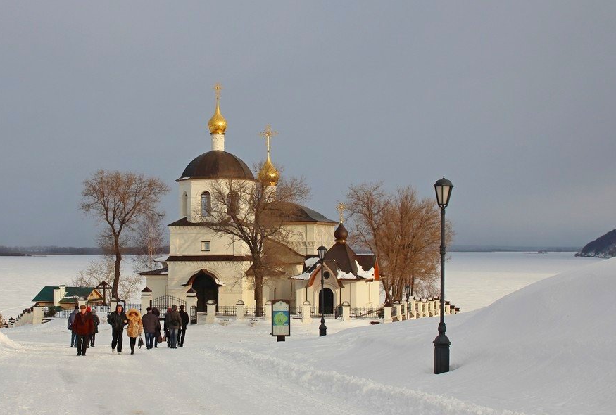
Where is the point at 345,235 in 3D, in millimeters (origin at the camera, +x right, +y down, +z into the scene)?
(2426, 1809, 48513)

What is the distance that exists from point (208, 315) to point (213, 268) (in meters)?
7.59

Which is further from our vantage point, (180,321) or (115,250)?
(115,250)

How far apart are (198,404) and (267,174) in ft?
124

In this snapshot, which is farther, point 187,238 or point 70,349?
point 187,238

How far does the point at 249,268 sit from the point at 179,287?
4740 mm

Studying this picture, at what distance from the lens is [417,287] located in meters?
60.9

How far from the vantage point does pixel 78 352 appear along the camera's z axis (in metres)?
20.6

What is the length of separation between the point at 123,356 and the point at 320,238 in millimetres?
33637

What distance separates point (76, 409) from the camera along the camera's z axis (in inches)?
453

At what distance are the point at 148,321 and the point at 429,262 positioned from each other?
36229 millimetres

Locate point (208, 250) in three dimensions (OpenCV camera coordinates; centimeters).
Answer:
(-626, 267, 4671)

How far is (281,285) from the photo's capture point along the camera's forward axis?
4898cm

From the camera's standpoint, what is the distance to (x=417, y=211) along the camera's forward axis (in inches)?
2210

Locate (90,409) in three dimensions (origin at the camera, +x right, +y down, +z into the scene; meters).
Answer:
(-3.38, 3.13, 11.61)

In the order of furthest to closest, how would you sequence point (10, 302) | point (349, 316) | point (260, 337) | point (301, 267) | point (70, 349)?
point (10, 302)
point (301, 267)
point (349, 316)
point (260, 337)
point (70, 349)

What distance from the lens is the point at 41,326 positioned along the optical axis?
38113mm

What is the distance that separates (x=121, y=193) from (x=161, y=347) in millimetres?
30189

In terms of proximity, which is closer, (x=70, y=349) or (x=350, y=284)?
(x=70, y=349)

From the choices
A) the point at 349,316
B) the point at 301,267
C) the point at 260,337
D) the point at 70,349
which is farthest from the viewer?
the point at 301,267

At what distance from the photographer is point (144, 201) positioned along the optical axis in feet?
175

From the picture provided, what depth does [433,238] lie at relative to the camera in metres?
55.9

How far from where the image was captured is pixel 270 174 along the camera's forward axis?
167ft
